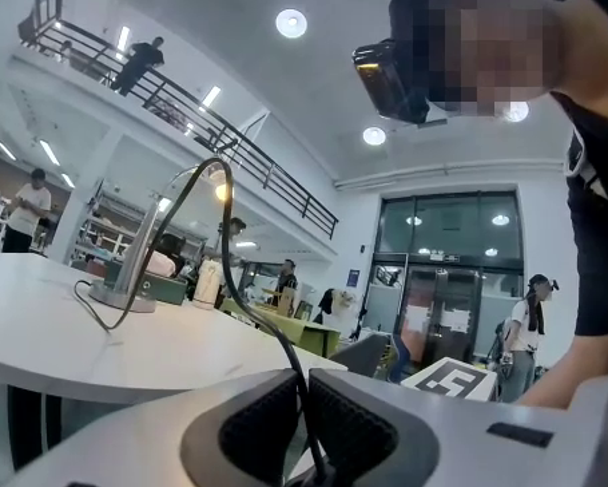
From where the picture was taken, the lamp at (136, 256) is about 36 cm away.
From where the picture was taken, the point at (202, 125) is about 341 cm away.
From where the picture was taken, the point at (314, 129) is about 508 cm away.
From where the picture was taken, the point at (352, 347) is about 82 cm away.
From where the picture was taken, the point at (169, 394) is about 12 cm away.
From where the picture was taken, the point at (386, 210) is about 546 cm away.
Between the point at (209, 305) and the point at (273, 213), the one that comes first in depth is the point at (209, 305).
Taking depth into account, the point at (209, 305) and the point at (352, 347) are 64 cm apart.
